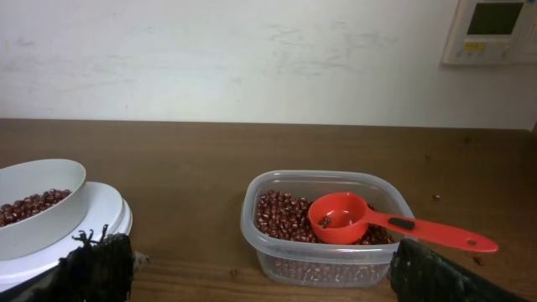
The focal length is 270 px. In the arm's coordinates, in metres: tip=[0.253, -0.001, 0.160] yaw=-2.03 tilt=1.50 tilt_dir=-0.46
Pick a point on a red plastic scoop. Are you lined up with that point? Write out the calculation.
Red plastic scoop: pixel (340, 205)
Going straight down, the gripper lands: below the image
Error right in the image ≈ 0.078 m
Error up in the image ≈ 0.162 m
Image right, in the arm's axes = (cos(yaw), sin(yaw)) = (cos(-2.03), sin(-2.03)) = (-0.443, -0.896)
Image up, in the arm's axes = (-sin(yaw), cos(yaw)) = (0.896, -0.443)
Move = error right × image right + error up × image up = 0.078 × (-0.443, -0.896) + 0.162 × (0.896, -0.443) = (0.111, -0.142) m
Target = tip + move = (0.253, -0.001) + (0.111, -0.142) = (0.364, -0.143) m
Length of the move = √(0.111² + (-0.142)²) = 0.180 m
Lined up (within 0.02 m)? 0.180 ≥ 0.02, so no
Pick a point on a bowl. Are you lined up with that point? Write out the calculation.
Bowl: pixel (28, 179)
Going straight down, the gripper lands: below the image
Error right in the image ≈ -0.279 m
Error up in the image ≈ 0.192 m
Image right, in the arm's axes = (cos(yaw), sin(yaw)) = (cos(-2.03), sin(-2.03)) = (-0.443, -0.896)
Image up, in the arm's axes = (-sin(yaw), cos(yaw)) = (0.896, -0.443)
Move = error right × image right + error up × image up = -0.279 × (-0.443, -0.896) + 0.192 × (0.896, -0.443) = (0.296, 0.165) m
Target = tip + move = (0.253, -0.001) + (0.296, 0.165) = (0.549, 0.164) m
Length of the move = √(0.296² + 0.165²) = 0.339 m
Lined up (within 0.02 m)? 0.339 ≥ 0.02, so no
